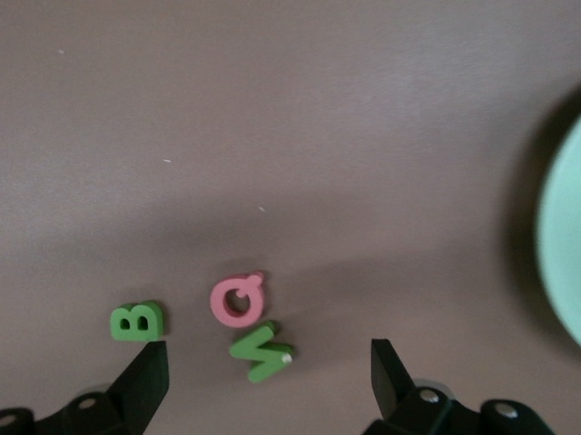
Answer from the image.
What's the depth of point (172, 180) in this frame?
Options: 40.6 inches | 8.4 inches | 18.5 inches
8.4 inches
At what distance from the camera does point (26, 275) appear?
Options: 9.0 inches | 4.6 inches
9.0 inches
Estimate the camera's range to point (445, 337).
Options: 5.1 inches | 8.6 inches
8.6 inches
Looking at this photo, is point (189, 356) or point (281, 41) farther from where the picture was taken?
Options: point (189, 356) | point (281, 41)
point (189, 356)
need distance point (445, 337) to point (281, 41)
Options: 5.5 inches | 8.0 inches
8.0 inches
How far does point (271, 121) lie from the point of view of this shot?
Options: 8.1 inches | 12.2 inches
8.1 inches
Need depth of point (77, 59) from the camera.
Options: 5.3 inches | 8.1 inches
8.1 inches
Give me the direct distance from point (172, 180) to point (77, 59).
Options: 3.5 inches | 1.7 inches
3.5 inches
